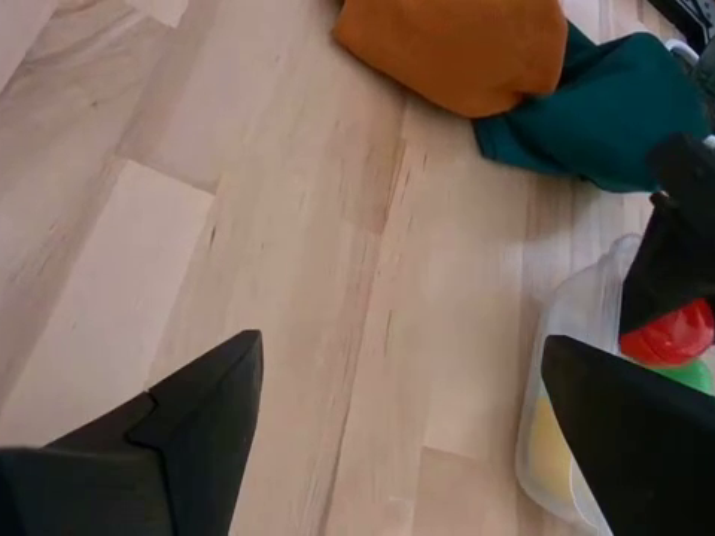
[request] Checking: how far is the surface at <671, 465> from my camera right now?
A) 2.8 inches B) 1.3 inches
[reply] A)
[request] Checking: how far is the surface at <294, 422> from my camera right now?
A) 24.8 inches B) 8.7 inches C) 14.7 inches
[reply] B)
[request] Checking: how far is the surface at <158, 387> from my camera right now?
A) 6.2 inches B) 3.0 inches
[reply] B)
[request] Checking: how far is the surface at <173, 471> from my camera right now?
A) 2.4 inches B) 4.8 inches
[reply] A)
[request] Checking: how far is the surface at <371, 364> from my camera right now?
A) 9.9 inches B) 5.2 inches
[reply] A)
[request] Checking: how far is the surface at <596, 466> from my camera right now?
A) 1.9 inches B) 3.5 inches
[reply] B)
